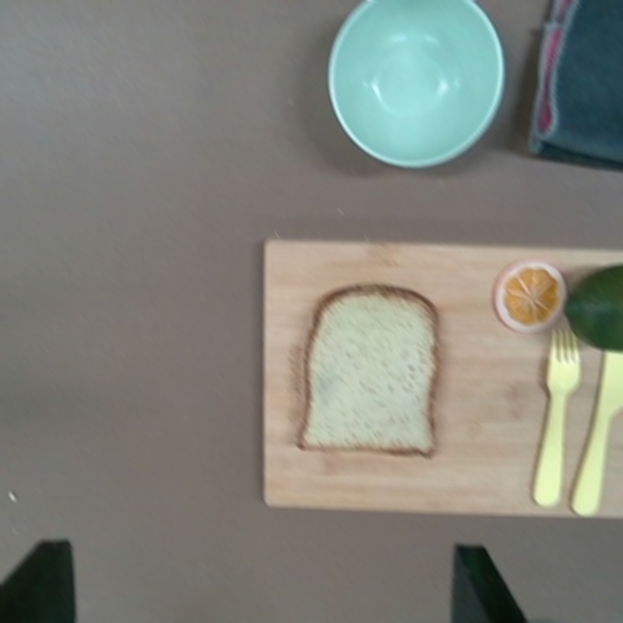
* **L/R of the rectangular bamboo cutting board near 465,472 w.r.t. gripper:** Right
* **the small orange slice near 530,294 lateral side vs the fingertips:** Right
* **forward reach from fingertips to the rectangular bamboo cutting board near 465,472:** 39.3 cm
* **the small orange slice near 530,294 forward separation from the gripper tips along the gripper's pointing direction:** 36.1 cm
